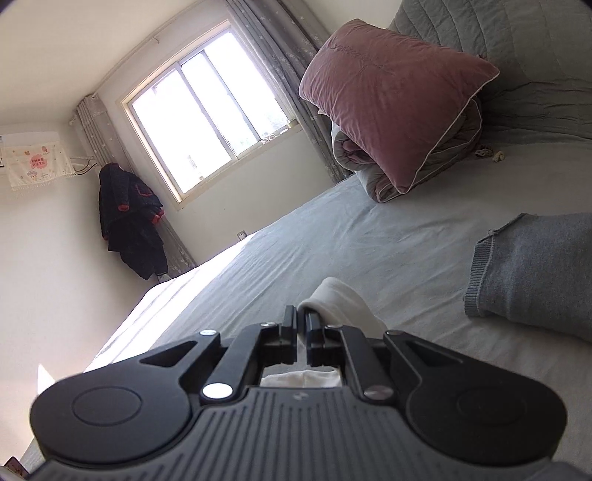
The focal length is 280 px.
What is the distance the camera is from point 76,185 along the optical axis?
6.434 ft

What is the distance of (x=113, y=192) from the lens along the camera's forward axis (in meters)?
2.088

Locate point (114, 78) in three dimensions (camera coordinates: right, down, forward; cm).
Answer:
(-196.5, -178.8, 202.9)

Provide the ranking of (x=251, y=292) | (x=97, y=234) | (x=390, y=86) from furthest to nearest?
(x=97, y=234)
(x=251, y=292)
(x=390, y=86)

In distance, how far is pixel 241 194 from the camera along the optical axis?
249.1cm

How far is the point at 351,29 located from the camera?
69.6cm

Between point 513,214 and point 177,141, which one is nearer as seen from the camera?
point 513,214

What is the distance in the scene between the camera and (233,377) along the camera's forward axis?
2.50 inches

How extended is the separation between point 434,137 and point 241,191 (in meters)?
2.124

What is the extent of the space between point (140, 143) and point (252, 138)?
116.6cm

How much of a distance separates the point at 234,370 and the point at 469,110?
0.905 metres

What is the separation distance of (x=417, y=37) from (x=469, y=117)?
532 mm

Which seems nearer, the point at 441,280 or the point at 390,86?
the point at 441,280

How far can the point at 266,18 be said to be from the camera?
179.1cm

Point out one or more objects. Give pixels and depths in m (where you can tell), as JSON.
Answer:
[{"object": "dark coat", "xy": [130, 222], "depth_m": 2.137}, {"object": "folded grey knitted garment", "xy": [533, 274], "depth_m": 0.201}, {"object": "window", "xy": [207, 111]}, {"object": "cream sleeve", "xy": [344, 303], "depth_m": 0.137}]

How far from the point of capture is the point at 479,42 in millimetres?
512

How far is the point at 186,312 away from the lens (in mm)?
918

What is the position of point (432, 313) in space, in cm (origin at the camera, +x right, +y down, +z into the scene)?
(17.3, 8.7, 31.8)
